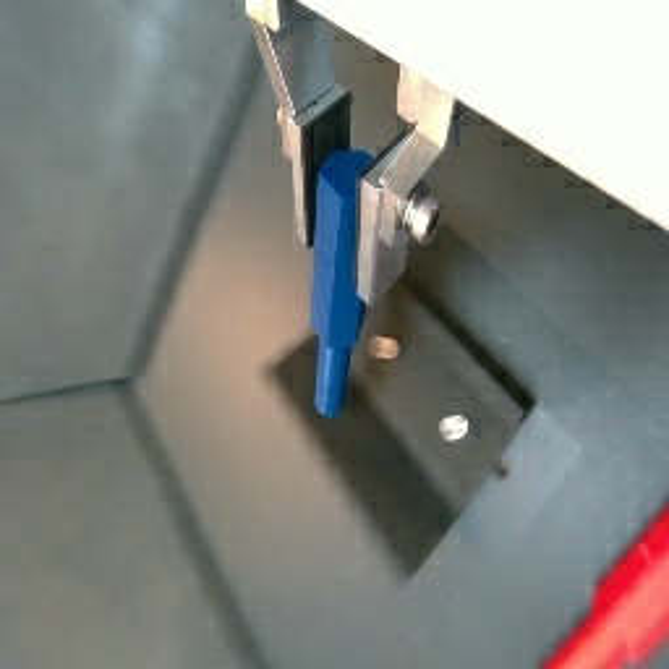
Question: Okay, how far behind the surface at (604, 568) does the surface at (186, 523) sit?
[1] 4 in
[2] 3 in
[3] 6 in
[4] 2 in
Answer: 3

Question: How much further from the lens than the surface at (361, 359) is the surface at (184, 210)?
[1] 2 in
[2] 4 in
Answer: 2

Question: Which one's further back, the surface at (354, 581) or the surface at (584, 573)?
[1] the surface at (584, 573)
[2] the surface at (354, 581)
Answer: 2

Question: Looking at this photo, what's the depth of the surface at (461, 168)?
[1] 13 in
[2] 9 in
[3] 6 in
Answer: 2

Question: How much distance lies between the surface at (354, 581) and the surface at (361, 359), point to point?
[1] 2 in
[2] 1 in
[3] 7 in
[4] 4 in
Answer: 4

